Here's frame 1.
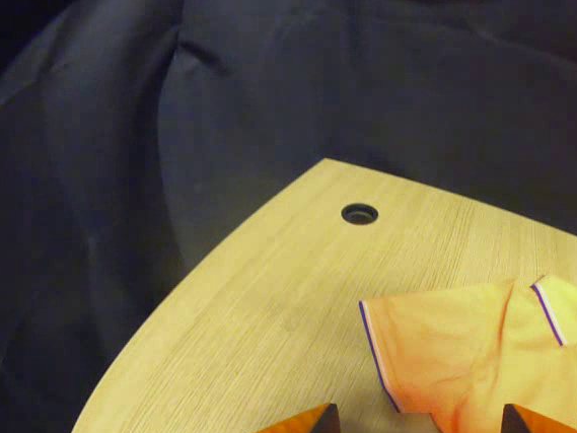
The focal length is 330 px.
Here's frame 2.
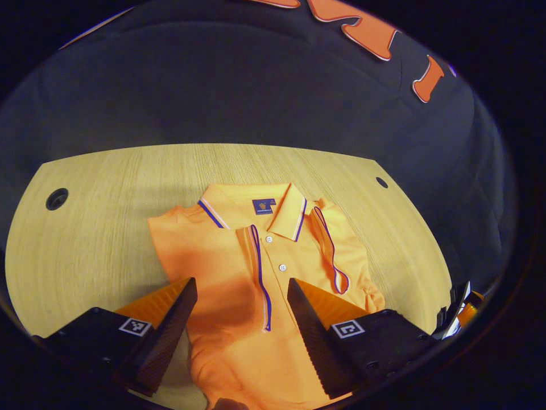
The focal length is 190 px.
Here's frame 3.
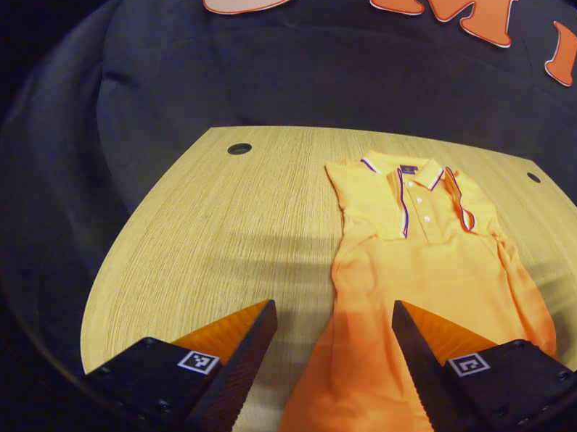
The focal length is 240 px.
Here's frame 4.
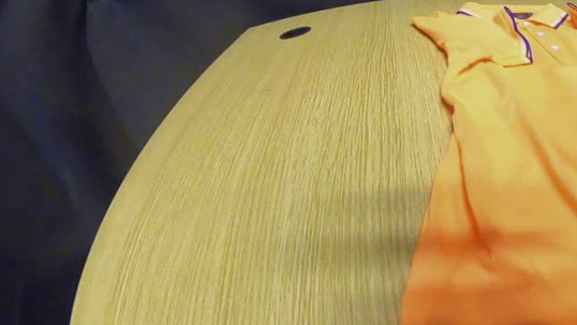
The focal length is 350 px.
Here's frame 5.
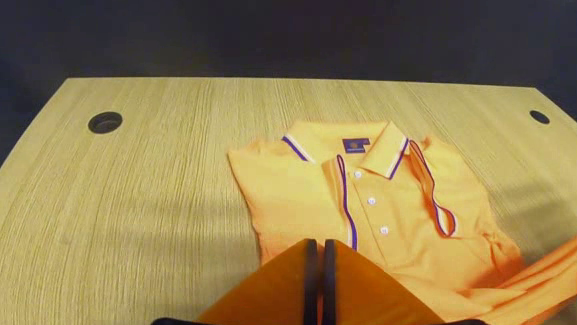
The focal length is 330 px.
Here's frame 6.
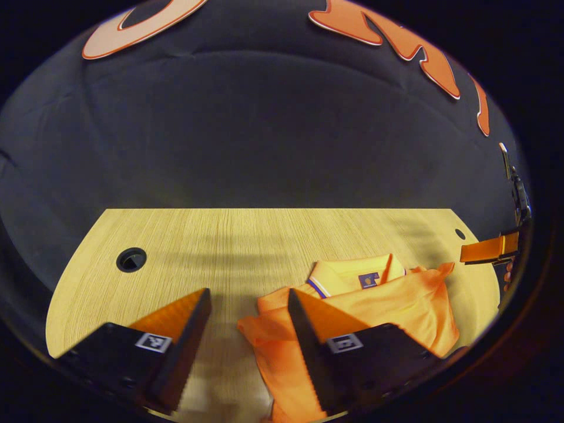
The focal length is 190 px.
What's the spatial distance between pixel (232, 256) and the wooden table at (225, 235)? ~4.8 cm
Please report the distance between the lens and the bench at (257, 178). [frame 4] ~28.6 cm
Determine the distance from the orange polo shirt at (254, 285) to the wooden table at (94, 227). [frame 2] ~23.3 cm
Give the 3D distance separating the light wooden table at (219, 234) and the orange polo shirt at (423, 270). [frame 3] ~28.0 cm
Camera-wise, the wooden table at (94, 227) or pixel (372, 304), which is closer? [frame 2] the wooden table at (94, 227)
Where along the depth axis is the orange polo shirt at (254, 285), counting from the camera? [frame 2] ~19.4 cm
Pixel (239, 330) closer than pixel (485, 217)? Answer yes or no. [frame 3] yes
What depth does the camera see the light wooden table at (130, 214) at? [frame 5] ~32.0 cm
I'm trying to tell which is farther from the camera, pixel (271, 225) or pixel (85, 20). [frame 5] pixel (85, 20)
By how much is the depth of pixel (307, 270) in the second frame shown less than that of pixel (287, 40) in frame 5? 27.3 cm
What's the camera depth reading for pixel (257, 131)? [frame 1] ~59.2 cm
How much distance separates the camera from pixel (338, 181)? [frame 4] ~24.8 cm
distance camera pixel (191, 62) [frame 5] ~51.5 cm
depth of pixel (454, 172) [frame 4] ~21.2 cm
